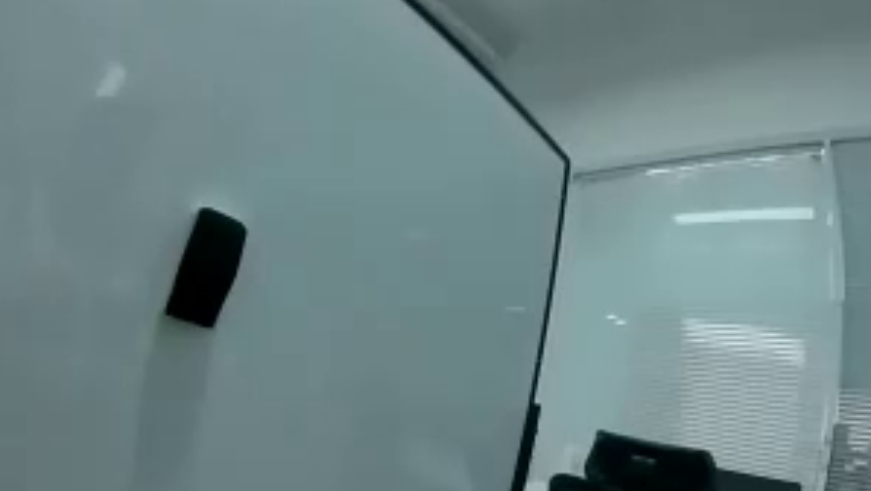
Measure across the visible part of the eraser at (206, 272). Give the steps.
Physical size ≈ 10.8 cm
Edge pixels: (190, 322), (226, 214)
Apparent size = √((226 − 190)² + (322 − 214)²) = 114 px
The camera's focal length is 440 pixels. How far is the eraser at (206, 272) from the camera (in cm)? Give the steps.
Depth = focal length × physical size ÷ apparent size = 440 × 10.8 ÷ 114 = 41.7 cm
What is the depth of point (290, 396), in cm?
48.6
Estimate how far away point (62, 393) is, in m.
0.325
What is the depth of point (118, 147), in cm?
35.2
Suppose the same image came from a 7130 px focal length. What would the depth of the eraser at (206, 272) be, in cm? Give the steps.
Depth = focal length × physical size ÷ apparent size = 7130 × 10.8 ÷ 114 = 675.5 cm
